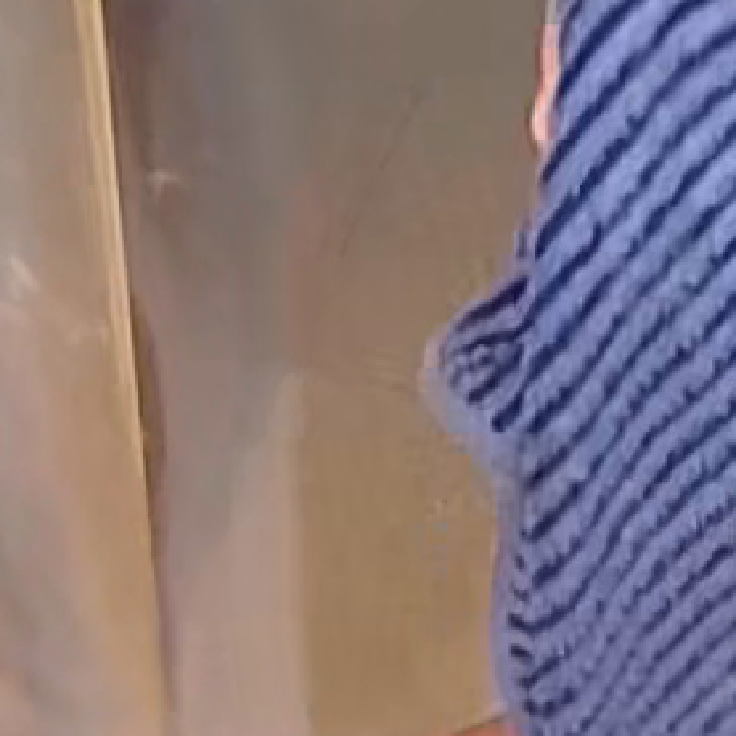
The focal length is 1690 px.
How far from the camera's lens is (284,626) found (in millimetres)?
799

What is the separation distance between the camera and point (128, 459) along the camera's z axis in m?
0.60

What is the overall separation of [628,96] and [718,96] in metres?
0.01

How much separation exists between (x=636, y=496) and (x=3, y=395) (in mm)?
408

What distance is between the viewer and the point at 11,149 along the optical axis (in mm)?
564

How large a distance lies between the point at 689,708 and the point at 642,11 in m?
0.13

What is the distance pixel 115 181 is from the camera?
0.51m

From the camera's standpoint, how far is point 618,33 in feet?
0.85

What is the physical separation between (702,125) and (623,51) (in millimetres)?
17

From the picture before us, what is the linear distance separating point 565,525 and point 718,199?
0.206ft

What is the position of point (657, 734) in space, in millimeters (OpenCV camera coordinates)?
(55, 69, 317)

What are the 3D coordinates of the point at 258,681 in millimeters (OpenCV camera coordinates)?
(-53, 150, 806)

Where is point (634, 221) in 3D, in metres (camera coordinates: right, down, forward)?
(0.042, -0.023, 0.270)

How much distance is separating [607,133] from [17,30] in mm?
310

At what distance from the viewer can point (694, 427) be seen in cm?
28.6

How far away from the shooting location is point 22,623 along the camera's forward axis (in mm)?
815

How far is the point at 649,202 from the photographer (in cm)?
26.9

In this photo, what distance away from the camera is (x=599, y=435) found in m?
0.29
